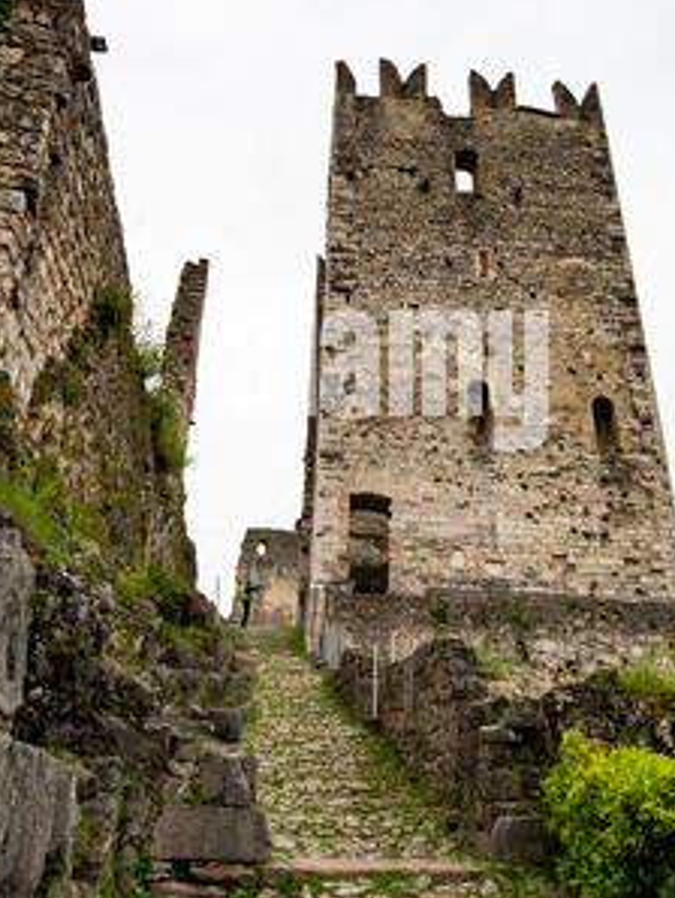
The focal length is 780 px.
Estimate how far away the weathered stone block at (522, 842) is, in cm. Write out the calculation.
Edges: (489, 838), (547, 839)
Real size ≈ 37.5 cm
Apparent size = sqrt((547 - 489)^2 + (839 - 838)^2) = 58 px
Distance from the camera = focal length * real size / apparent size = 780 * 37.5 / 58 = 504.3 cm
